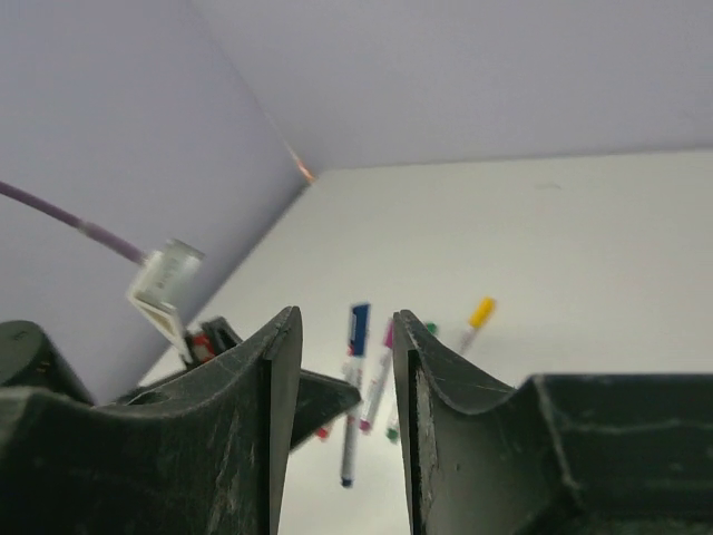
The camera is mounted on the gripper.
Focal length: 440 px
Prompt: Quick one: depth of the surface at column 261, row 74, in m? Answer in a sentence.
Response: The depth is 0.816 metres.

Prompt: For this image, is the camera closer to the surface at column 442, row 268 or not, when compared with the surface at column 641, row 344?
Response: no

Prompt: ok so the surface at column 163, row 331 and the surface at column 9, row 211, which one is further away from the camera in this shot
Answer in a sentence.
Response: It's the surface at column 9, row 211.

Prompt: Between the surface at column 622, row 289 and the surface at column 509, row 216, which is nearer the lens? Reply in plain English.
Response: The surface at column 622, row 289, by the look of it.

Prompt: Measure how far the surface at column 261, row 74 and the surface at column 163, row 331 are from each other. Measure in m. Answer in a sentence.
Response: I'd say 0.670 metres.

Prompt: How far from the surface at column 509, row 216 is the surface at column 9, row 211, in m? Answer in a sentence.
Response: I get 0.686 metres.

